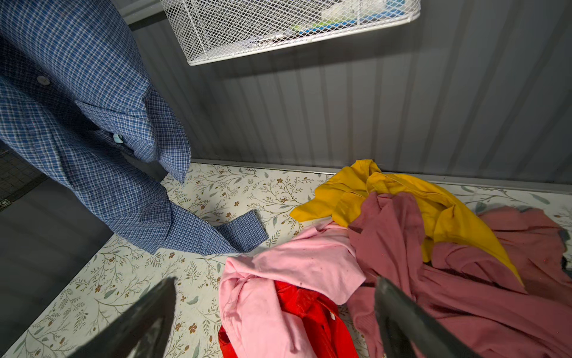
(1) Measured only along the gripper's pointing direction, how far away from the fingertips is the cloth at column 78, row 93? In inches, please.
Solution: 6.6 inches
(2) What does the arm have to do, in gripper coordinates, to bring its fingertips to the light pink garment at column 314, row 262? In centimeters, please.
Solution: right: 6.7 centimeters, then down: 18.6 centimeters, then forward: 17.4 centimeters
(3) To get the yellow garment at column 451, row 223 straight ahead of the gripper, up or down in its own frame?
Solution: down
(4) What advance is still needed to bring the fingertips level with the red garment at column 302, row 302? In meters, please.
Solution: 0.124 meters
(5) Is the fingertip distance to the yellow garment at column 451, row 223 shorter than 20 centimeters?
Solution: no
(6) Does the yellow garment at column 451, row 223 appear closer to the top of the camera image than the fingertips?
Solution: yes
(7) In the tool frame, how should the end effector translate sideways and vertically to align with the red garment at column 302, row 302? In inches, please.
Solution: right: 1.6 inches, then down: 8.1 inches
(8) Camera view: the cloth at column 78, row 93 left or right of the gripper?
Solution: left
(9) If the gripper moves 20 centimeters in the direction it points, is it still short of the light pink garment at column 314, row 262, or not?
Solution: no
